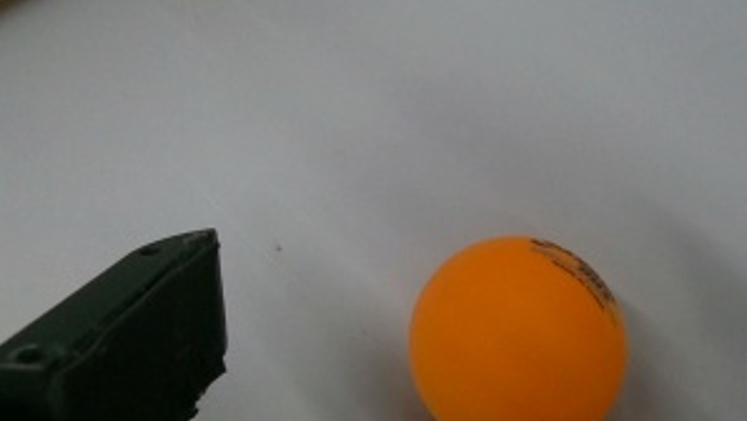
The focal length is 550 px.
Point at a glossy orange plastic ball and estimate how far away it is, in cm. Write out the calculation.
Location: (517, 347)
Edges: (409, 347), (625, 347)
Span in pixels = 625 − 409 = 216 px
Physical span ≈ 3.8 cm
Depth = focal length × physical span / span in pixels = 550 × 3.8 / 216 = 9.7 cm
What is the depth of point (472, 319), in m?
0.093
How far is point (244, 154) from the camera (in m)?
0.150
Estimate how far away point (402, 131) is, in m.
0.152
